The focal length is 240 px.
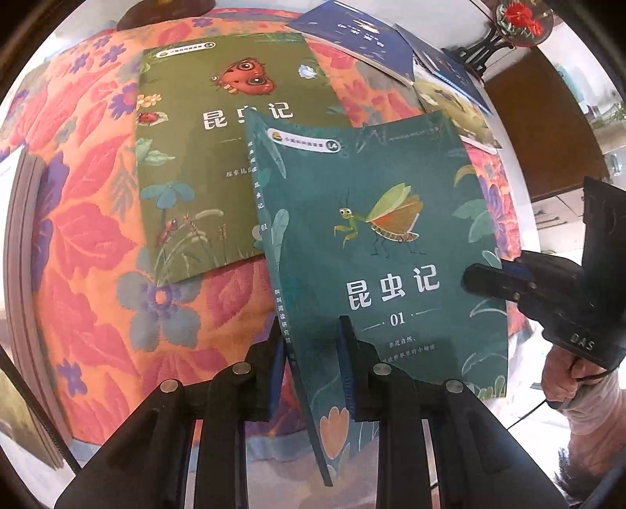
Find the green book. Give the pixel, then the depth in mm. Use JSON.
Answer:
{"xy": [204, 157], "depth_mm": 134}

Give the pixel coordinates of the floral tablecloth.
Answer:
(86, 243)

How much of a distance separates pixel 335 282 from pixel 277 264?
0.038 metres

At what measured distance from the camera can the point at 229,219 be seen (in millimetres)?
136

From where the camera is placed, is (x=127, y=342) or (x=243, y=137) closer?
(x=127, y=342)

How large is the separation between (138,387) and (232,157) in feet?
0.525

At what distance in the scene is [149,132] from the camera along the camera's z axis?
121 mm

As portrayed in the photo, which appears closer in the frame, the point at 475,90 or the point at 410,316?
the point at 410,316

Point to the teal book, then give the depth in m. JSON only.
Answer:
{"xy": [376, 251], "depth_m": 0.147}

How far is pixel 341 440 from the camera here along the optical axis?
0.103 m

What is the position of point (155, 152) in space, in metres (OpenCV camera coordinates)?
(-0.102, -0.072, 0.122)

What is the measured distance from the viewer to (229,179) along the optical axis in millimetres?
138

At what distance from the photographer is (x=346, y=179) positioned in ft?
0.498

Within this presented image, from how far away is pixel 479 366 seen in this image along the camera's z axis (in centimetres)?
12.6

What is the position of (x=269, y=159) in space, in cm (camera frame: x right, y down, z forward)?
(-2.3, -5.8, 12.8)

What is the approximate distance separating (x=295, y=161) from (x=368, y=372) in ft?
0.406

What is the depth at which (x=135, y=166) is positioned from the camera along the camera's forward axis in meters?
0.118

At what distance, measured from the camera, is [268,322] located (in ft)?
0.459

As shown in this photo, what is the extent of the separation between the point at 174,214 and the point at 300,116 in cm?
11.6

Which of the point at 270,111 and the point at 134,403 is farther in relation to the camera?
the point at 270,111
